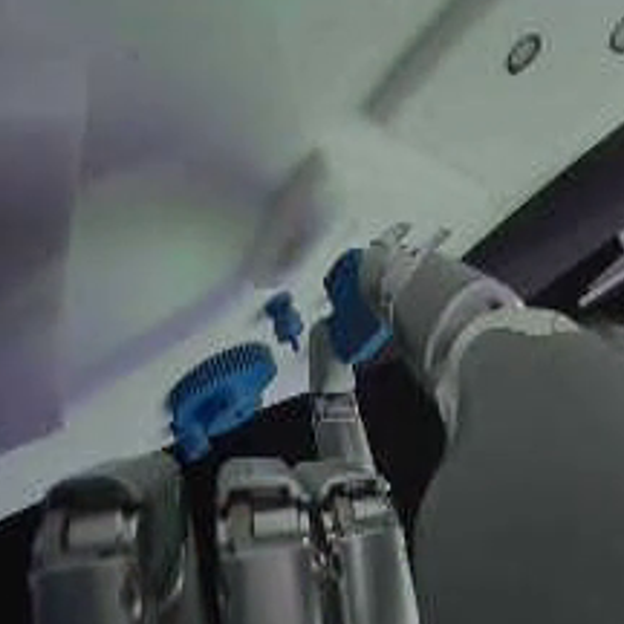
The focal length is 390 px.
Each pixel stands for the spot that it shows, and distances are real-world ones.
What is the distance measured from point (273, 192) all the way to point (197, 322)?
0.06 meters

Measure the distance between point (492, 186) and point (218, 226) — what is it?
0.425 feet

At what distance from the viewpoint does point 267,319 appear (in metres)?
0.20

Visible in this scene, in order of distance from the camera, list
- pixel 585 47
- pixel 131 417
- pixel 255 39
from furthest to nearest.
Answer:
pixel 131 417 → pixel 585 47 → pixel 255 39

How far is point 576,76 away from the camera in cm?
11.6

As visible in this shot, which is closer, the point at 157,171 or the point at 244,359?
the point at 157,171

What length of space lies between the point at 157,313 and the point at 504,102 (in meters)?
0.13

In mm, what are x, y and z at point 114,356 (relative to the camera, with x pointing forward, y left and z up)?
(146, 77, -10)

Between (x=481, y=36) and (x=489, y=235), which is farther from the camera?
(x=489, y=235)

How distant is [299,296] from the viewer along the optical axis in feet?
0.63

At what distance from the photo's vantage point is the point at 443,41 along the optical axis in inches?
3.69

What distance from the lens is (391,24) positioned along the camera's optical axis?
0.294 feet

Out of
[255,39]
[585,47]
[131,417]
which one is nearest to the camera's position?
[255,39]

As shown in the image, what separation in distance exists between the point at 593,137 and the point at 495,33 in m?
0.12

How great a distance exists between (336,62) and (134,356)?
4.54 inches

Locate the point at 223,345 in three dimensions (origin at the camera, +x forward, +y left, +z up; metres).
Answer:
(0.195, 0.044, -0.012)

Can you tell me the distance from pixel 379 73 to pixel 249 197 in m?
0.05

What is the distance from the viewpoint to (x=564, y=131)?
0.501 ft

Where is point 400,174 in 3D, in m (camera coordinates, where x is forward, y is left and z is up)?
(0.139, -0.030, 0.041)

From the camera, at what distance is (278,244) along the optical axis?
13.5cm

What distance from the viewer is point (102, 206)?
94mm

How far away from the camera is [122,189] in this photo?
0.09m

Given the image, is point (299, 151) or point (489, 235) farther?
point (489, 235)
